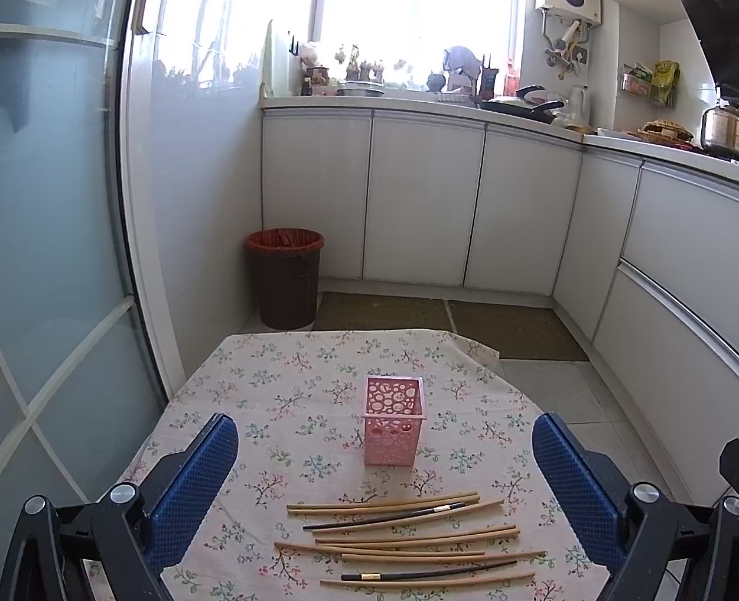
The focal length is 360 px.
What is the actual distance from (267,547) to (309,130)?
48.79 inches

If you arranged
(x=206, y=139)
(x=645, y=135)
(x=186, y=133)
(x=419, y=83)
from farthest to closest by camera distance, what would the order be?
(x=419, y=83) > (x=645, y=135) > (x=206, y=139) > (x=186, y=133)

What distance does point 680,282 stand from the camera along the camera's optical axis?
656 mm

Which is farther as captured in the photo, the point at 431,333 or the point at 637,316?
the point at 637,316

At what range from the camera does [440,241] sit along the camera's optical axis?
53.59 inches

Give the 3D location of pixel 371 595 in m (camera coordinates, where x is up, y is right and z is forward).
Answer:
(-0.306, -0.003, 0.288)

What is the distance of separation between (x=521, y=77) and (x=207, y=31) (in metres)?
1.507

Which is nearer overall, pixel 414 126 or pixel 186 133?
pixel 186 133

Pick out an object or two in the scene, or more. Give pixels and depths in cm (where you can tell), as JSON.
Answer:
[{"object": "brown bin", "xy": [284, 276], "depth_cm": 114.6}, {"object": "pink perforated holder", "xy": [393, 428], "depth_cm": 42.2}, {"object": "floral tablecloth", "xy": [268, 379], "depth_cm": 60.6}, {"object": "glass door", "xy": [20, 225]}]

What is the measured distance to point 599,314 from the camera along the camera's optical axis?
3.441ft

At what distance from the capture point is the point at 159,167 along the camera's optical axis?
0.639 metres

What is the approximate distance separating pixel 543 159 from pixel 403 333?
94.2cm

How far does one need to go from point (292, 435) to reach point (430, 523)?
23.3 cm

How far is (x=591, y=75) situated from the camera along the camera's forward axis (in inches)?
53.57

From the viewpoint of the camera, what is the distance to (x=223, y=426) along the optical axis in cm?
10.1

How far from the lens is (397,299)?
147.8cm

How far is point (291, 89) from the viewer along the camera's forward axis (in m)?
1.409

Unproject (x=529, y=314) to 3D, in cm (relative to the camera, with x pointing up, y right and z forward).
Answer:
(-5.3, 67.3, 143.2)
